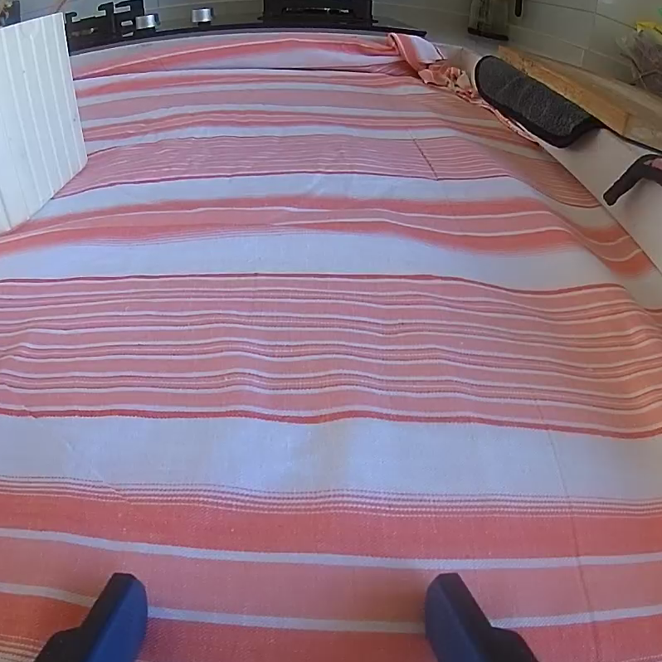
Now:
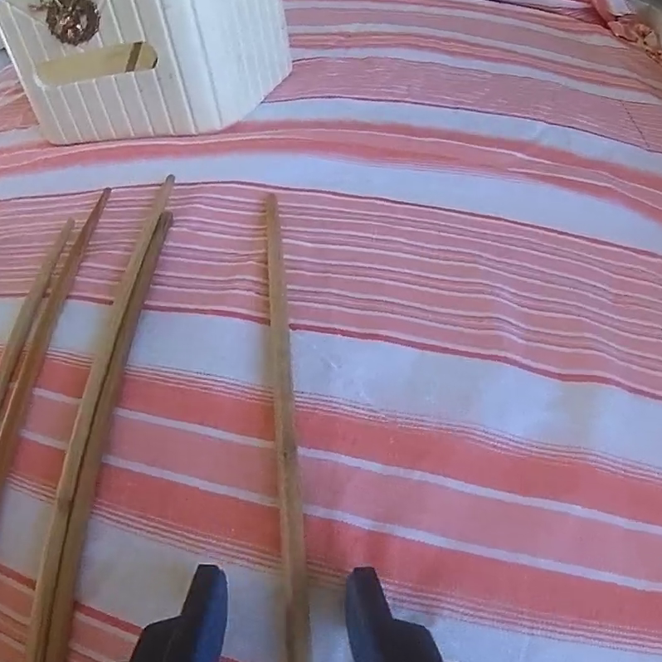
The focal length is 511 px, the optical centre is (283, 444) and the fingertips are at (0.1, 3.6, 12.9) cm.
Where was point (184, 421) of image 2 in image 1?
out of view
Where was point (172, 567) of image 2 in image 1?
out of view
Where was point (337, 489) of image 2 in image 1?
[65, 570]
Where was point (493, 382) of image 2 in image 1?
[230, 439]
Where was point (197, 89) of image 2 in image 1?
out of view
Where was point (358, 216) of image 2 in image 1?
[113, 297]
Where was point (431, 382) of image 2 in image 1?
[165, 449]
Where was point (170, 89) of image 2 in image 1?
out of view
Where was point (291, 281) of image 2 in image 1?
[41, 370]
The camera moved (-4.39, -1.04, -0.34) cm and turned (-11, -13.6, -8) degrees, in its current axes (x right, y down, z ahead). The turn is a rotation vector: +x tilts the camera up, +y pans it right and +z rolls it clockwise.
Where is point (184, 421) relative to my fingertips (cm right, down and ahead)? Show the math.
Same point in image 1: out of view, so can't triangulate
Estimated depth ≈ 15.8 cm
Right of the camera = (x - centre x) * depth / focal length = (184 - 283) * 15.8 / 511 = -3.1 cm
Down from the camera = (y - centre y) * depth / focal length = (421 - 444) * 15.8 / 511 = -0.7 cm
Offset = (right, down, depth) - fingertips = (-3.1, -0.7, 15.8) - (0.1, 3.6, 12.9) = (-3.2, -4.3, 2.9) cm
Between the fingers? no
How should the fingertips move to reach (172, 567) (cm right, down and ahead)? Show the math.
Same point in image 1: out of view, so can't triangulate
Estimated depth ≈ 13.5 cm
Right of the camera ≈ -3.1 cm
Down from the camera ≈ 3.4 cm
Offset = (right, down, depth) - fingertips = (-3.1, 3.4, 13.5) - (0.1, 3.6, 12.9) = (-3.2, -0.2, 0.6) cm
Between the fingers? maybe
